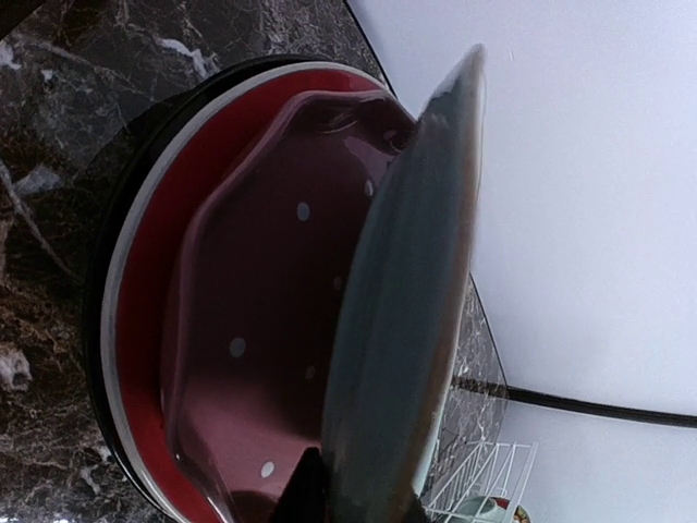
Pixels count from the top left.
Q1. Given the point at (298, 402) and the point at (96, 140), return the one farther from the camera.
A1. the point at (298, 402)

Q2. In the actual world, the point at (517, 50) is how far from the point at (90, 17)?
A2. 24.1 centimetres

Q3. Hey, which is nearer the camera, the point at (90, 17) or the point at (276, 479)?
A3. the point at (90, 17)

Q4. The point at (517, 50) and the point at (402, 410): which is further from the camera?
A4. the point at (517, 50)

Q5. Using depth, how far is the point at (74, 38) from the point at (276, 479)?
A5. 16.7 centimetres

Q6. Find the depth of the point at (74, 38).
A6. 8.3 centimetres

